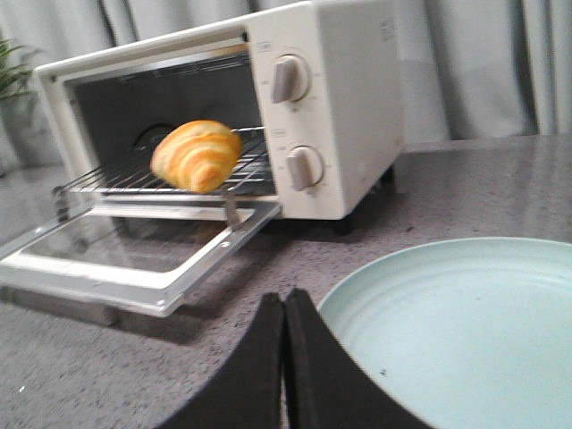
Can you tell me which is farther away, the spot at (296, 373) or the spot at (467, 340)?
The spot at (467, 340).

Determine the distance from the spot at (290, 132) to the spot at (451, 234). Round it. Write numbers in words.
Sixteen centimetres.

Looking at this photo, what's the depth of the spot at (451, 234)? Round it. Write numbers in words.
Thirty-eight centimetres.

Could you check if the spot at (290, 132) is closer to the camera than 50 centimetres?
Yes.

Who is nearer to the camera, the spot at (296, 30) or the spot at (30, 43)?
The spot at (296, 30).

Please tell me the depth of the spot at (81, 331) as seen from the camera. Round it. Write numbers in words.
Thirty-four centimetres.

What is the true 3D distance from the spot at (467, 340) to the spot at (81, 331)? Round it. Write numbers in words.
Twenty-eight centimetres.

